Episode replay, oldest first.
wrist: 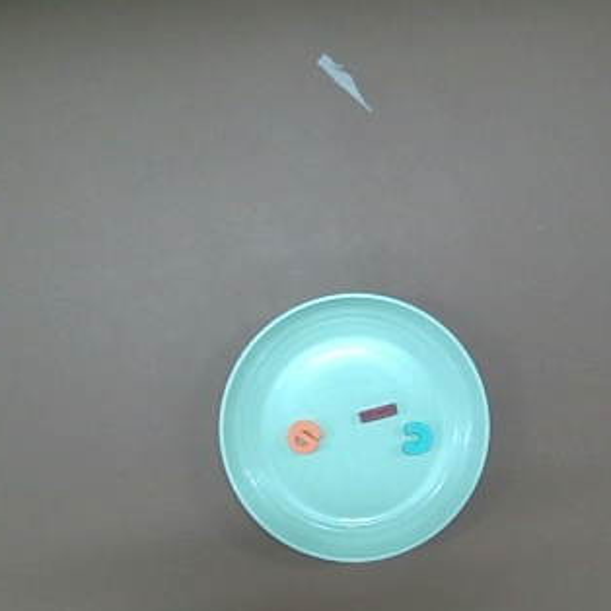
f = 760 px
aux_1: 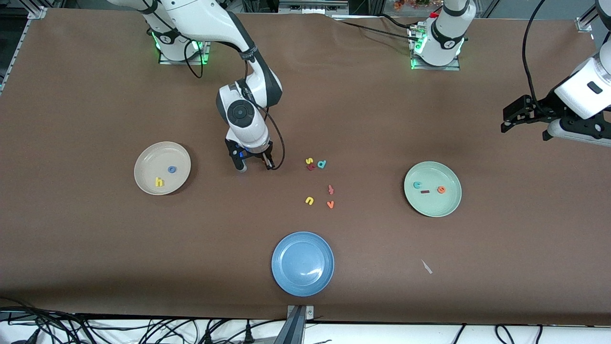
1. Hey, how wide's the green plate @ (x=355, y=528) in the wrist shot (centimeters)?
19.8cm.
